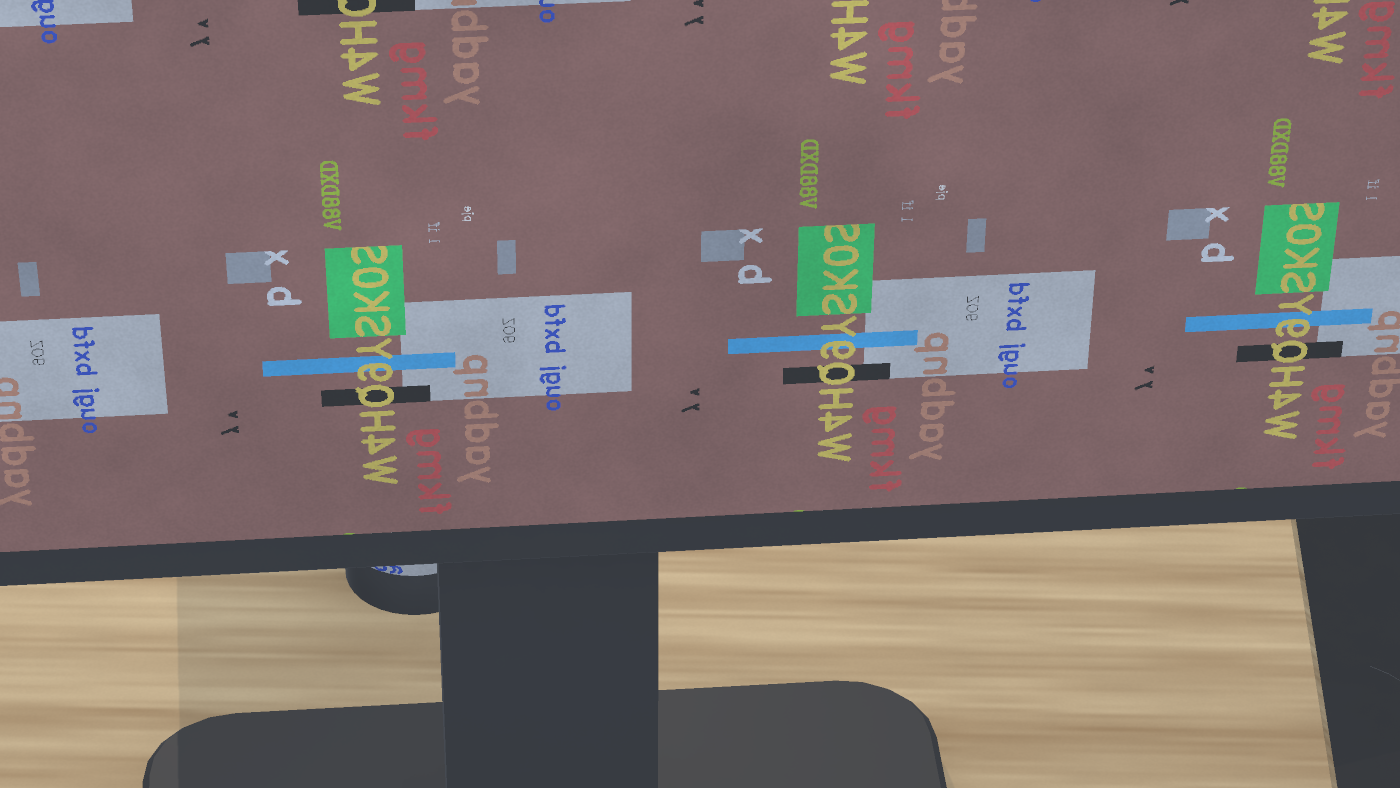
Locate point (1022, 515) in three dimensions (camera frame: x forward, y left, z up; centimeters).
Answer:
(103.9, -8.0, -3.0)

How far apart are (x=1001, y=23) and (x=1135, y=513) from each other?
0.15m

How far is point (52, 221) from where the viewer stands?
0.96m

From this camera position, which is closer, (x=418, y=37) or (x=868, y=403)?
(x=418, y=37)

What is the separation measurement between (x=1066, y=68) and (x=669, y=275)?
105 mm

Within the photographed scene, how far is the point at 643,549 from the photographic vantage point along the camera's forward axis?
3.396 ft

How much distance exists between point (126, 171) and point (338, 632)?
29.0 cm

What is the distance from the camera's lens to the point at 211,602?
1225 mm

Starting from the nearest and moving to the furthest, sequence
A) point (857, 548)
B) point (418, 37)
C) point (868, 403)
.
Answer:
point (418, 37)
point (868, 403)
point (857, 548)

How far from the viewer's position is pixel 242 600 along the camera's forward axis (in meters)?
1.23

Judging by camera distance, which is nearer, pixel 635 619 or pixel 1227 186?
pixel 1227 186

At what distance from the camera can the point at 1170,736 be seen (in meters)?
1.18

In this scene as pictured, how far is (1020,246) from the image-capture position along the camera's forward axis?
0.99 meters

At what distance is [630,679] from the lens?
1.07 m

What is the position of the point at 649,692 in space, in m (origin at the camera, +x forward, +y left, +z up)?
(1.077, 0.013, -0.077)

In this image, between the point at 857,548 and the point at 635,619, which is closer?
the point at 635,619

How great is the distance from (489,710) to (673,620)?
0.499 ft

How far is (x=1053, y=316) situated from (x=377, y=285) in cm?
16.1

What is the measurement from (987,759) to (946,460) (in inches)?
6.82

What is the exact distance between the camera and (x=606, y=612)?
1059mm

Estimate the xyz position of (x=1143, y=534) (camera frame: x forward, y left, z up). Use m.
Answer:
(1.253, -0.132, -0.042)

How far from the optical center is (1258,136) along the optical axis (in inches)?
38.36

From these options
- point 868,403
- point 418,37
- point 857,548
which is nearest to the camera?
point 418,37
